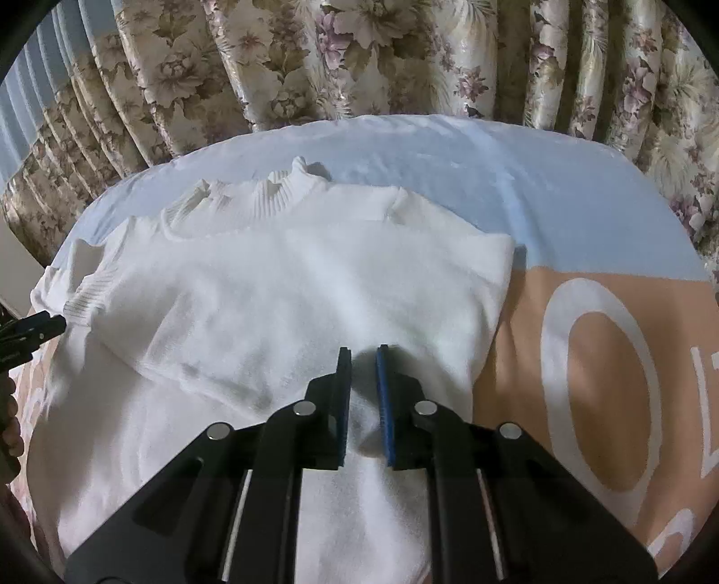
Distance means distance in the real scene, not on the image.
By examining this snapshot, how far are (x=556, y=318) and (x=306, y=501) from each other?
16.1 cm

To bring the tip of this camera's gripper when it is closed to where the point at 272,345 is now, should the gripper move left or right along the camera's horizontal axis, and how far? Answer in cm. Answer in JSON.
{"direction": "left", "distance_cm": 4.6}

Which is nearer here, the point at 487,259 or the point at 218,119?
the point at 487,259

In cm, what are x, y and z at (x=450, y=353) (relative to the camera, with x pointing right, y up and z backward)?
(4.0, -2.9, -11.5)

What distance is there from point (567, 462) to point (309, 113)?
68.3 cm

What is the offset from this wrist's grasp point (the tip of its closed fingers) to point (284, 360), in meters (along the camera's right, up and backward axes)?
(-0.039, 0.001, -0.003)

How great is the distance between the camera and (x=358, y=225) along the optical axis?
17.2cm

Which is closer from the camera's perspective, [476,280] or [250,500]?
[250,500]

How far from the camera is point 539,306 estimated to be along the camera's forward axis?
13.7 centimetres

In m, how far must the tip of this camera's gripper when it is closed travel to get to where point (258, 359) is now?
0.05

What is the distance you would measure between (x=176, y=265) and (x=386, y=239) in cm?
16.8

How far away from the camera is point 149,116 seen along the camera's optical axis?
46.4 centimetres

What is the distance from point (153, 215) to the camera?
249 millimetres

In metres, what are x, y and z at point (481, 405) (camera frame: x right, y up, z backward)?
(0.058, -0.056, -0.115)

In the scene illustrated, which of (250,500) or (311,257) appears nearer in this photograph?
(250,500)

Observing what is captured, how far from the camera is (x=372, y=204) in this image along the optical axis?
181 mm

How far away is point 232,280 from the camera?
170mm

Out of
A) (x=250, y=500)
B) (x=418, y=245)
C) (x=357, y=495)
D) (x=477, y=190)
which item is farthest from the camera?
(x=477, y=190)

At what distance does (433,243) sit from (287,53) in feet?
1.78

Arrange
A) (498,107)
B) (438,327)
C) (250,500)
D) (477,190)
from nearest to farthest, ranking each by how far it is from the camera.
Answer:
(250,500), (438,327), (477,190), (498,107)

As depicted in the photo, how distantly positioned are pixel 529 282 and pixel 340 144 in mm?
230

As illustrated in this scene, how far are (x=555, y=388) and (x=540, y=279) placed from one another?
0.226 ft

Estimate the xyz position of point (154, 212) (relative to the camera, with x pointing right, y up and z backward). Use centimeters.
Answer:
(-26.0, 9.6, -27.2)

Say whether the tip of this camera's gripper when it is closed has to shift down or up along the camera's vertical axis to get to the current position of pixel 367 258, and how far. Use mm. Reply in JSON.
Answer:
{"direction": "up", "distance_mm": 53}

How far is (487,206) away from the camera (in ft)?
0.61

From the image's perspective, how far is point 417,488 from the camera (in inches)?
3.51

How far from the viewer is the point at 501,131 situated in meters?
0.25
